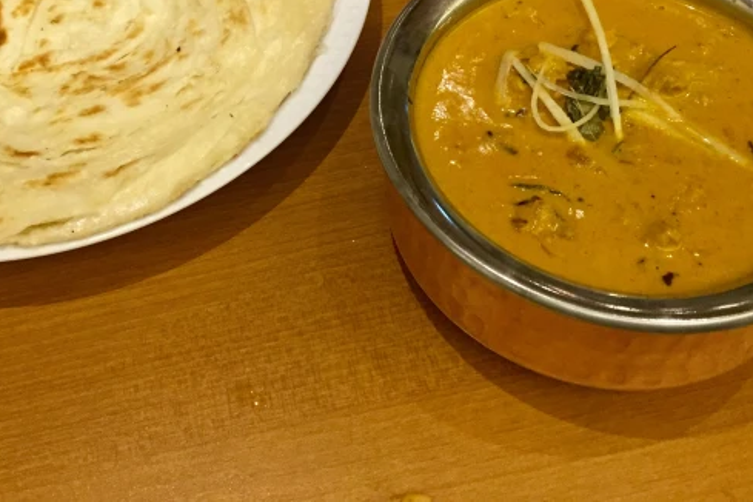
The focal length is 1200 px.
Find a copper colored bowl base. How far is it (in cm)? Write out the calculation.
Pixel: (561, 331)
Edges: (404, 261), (749, 359)
Size in pixels = sqrt((749 - 404)^2 + (359 - 261)^2) = 359 px
Actual size: about 10.0 cm
Distance from the camera = focal length * actual size / size in pixels = 1200 * 10.0 / 359 = 33.4 cm
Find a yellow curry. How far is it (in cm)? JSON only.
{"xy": [625, 139], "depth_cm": 35.5}
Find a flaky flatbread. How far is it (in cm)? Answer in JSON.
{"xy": [40, 22], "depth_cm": 43.5}
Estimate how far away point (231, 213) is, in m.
0.414
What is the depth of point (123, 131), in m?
0.399
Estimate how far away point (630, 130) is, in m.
0.357
